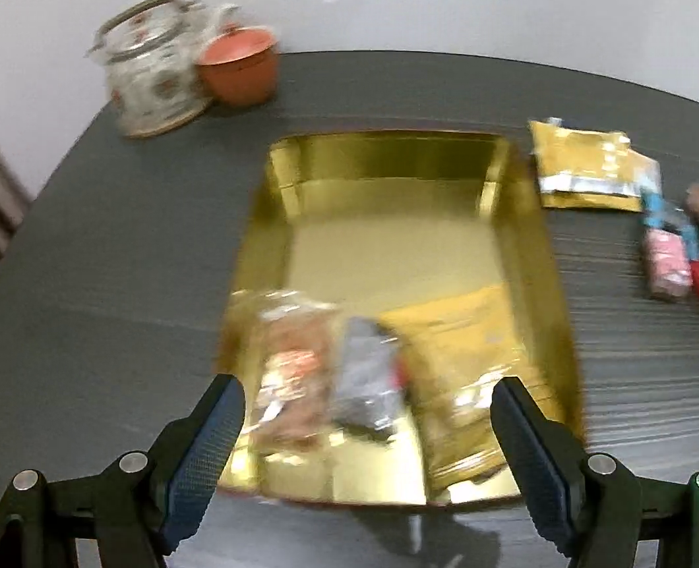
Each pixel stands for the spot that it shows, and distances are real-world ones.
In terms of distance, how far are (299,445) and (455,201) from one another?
204 mm

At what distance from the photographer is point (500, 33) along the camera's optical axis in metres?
0.396

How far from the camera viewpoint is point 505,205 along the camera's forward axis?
285 mm

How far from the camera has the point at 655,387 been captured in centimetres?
20.4

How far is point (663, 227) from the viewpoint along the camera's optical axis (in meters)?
0.243

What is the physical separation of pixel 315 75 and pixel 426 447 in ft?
1.312

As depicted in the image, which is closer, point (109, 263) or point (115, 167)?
point (109, 263)

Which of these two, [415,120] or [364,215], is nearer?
[364,215]

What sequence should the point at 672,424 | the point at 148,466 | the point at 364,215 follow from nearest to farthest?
the point at 148,466 → the point at 672,424 → the point at 364,215

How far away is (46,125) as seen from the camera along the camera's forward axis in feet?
1.890

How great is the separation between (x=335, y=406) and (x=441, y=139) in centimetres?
19.3

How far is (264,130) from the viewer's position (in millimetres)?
367

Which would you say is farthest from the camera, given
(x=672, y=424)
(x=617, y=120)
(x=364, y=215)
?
(x=617, y=120)

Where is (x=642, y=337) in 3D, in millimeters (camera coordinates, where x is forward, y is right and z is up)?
(224, 200, -38)

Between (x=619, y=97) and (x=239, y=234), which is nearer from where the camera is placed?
(x=239, y=234)

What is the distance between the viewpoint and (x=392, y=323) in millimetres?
206

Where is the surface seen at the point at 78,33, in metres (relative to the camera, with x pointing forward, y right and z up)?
(0.421, -0.414, 0.371)

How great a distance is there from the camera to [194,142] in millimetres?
369

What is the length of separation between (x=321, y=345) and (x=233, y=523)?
11.4cm

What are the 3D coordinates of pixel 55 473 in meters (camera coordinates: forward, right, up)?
(0.202, -0.203, -0.132)

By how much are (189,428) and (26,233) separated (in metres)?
0.405

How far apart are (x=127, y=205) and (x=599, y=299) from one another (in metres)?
0.396

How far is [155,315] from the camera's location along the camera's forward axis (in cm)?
26.5
